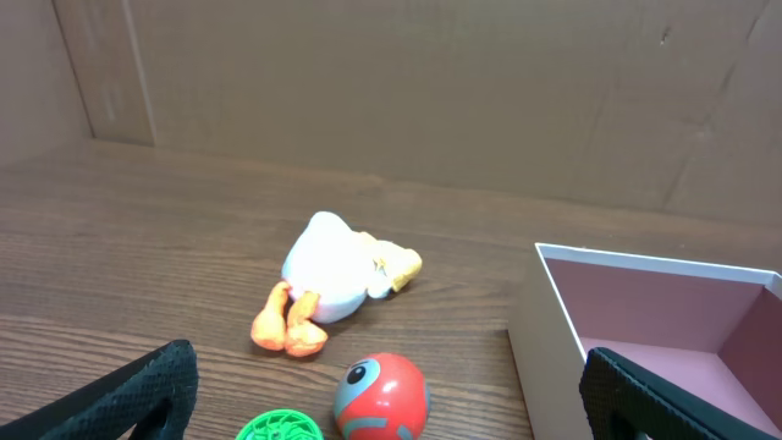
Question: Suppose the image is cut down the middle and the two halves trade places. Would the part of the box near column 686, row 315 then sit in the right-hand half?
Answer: No.

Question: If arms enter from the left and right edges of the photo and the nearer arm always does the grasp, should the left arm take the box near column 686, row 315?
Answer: No.

